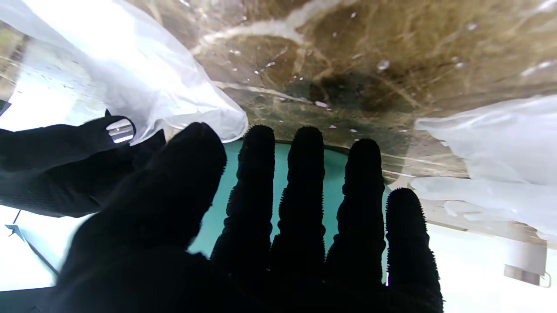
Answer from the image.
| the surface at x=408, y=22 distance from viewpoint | 2.7 inches. |
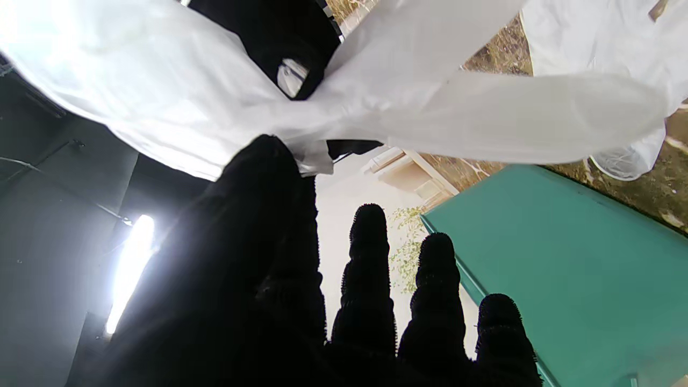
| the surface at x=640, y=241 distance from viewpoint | 8.7 inches. |
